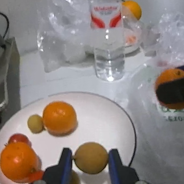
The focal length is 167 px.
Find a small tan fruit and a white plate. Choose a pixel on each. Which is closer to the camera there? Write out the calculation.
Small tan fruit: at (91, 158), depth ≈ 11.2 cm
White plate: at (117, 111), depth ≈ 21.5 cm
Comparison: 11.2 < 21.5
Closer: small tan fruit
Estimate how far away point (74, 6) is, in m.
0.284
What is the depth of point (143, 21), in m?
0.636
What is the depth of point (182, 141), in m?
0.196
